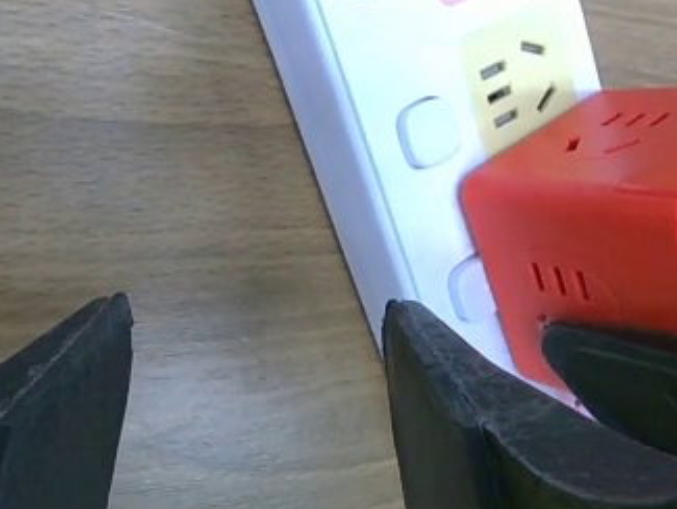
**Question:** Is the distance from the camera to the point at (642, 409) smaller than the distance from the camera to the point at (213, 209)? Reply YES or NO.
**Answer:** YES

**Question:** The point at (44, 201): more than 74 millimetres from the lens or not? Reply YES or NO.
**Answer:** YES

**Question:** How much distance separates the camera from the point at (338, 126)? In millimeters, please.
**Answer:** 186 millimetres

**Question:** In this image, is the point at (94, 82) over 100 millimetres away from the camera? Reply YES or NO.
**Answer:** YES

